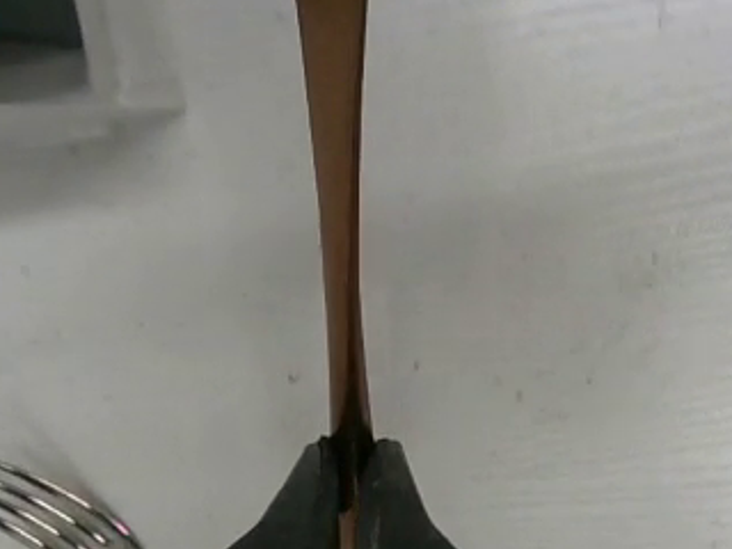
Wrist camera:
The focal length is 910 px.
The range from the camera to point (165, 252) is 0.24 metres.
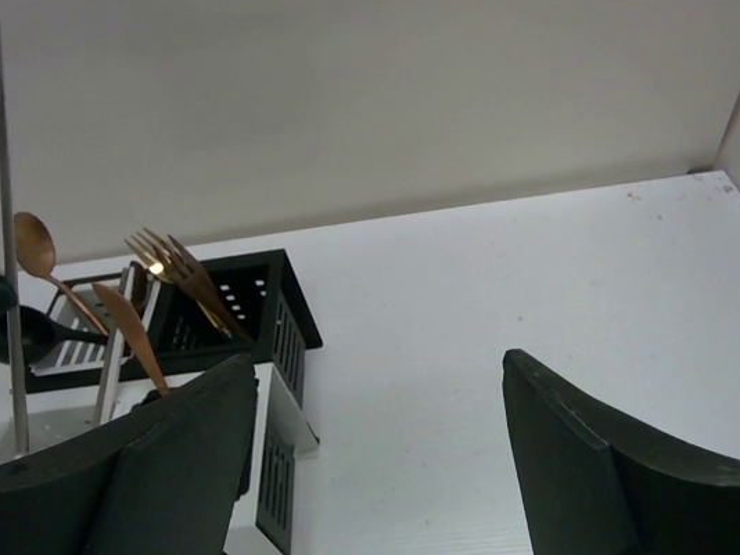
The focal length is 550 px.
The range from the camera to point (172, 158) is 0.58 metres.
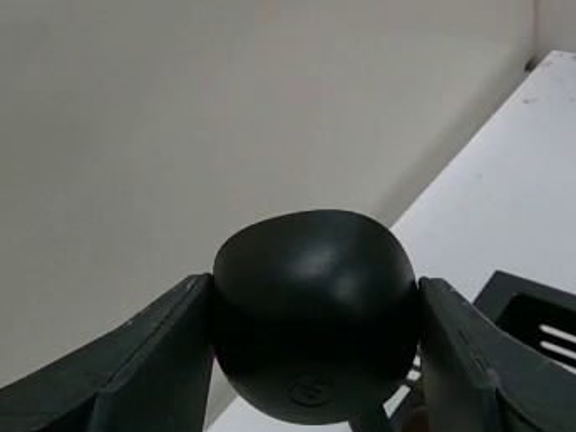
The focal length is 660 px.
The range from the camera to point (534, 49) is 0.75 metres.
